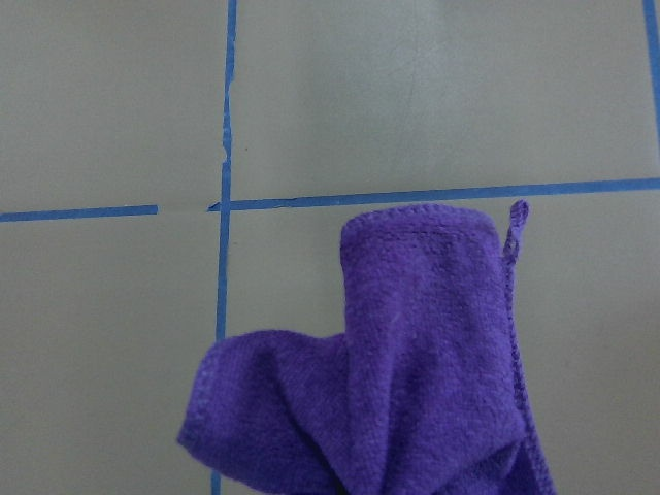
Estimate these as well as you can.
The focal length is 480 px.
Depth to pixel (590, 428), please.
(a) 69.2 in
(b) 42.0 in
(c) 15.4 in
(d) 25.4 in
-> c
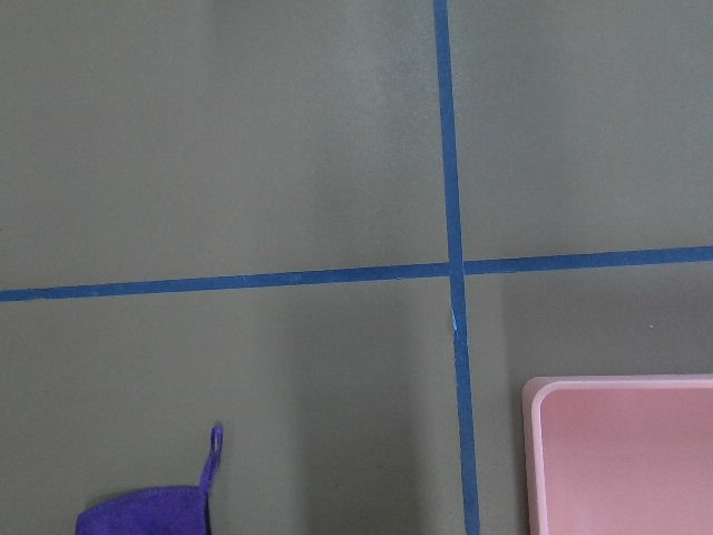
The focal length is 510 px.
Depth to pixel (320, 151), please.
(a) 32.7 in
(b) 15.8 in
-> b
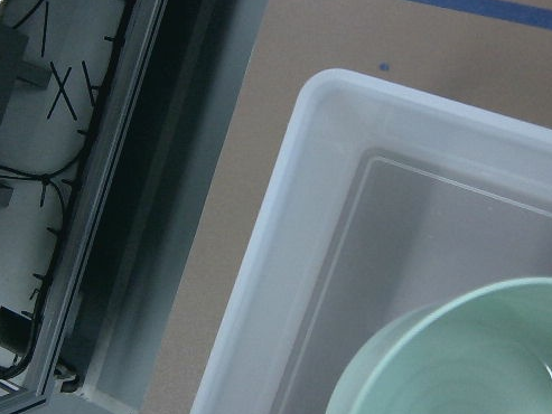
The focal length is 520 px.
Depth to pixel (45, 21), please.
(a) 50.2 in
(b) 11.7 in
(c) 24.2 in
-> a
